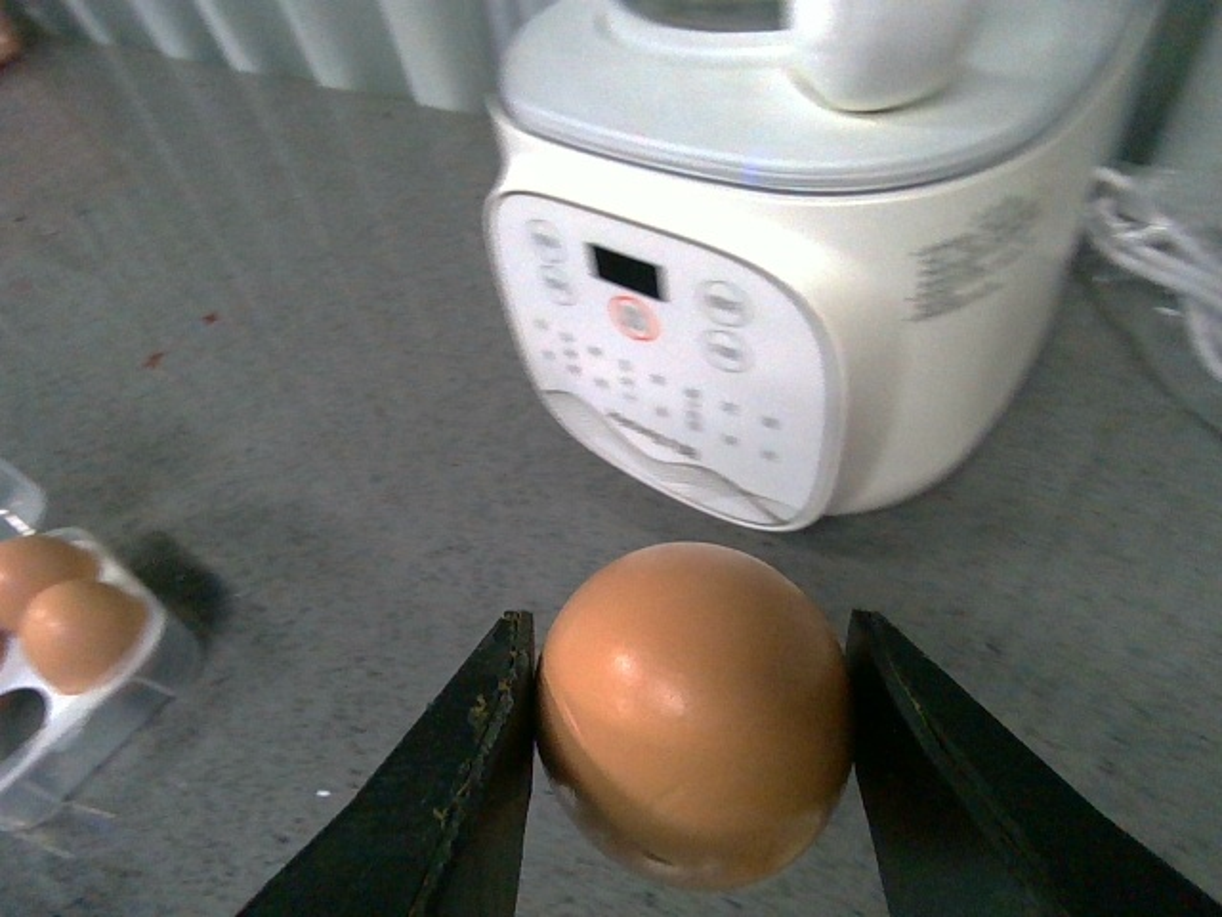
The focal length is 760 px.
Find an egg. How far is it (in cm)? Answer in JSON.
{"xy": [694, 692], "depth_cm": 8.2}
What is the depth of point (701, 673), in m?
0.083
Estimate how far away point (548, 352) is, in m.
0.319
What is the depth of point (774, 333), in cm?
22.5
